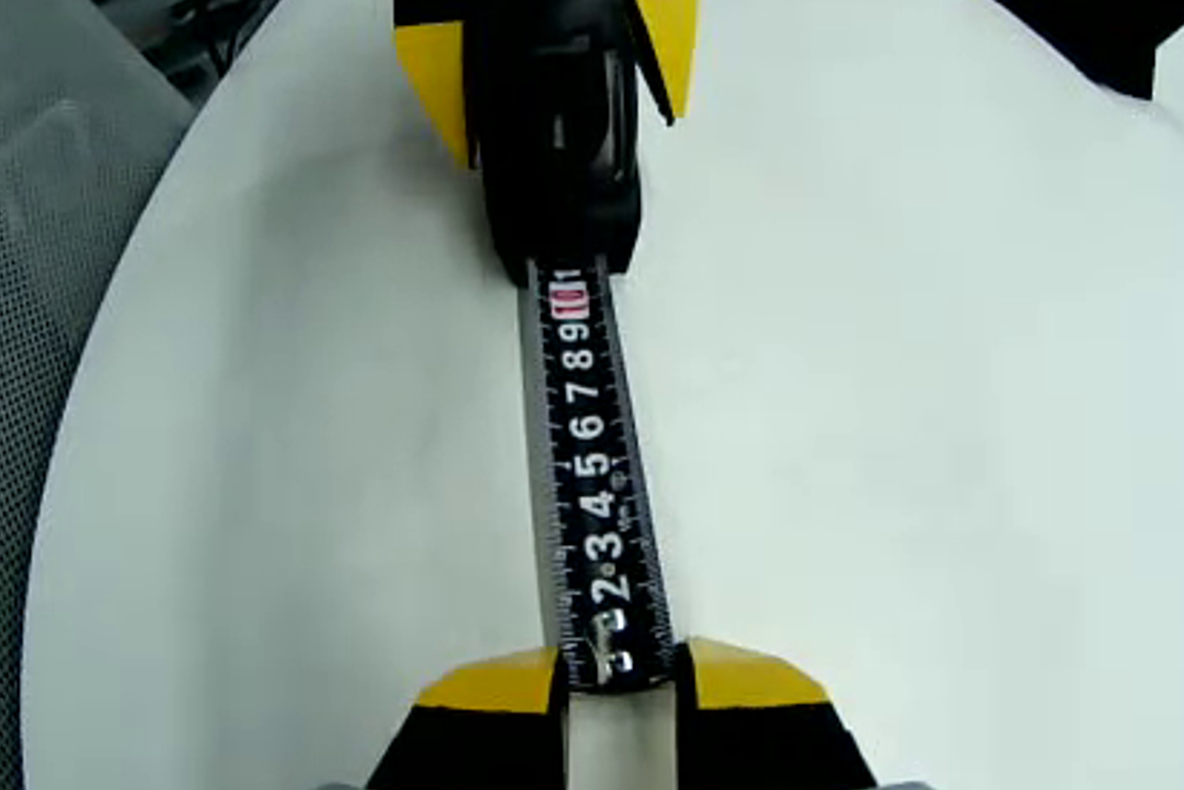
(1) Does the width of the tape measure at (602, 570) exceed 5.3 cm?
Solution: no
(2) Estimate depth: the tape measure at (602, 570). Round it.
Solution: I'd estimate 5 in.
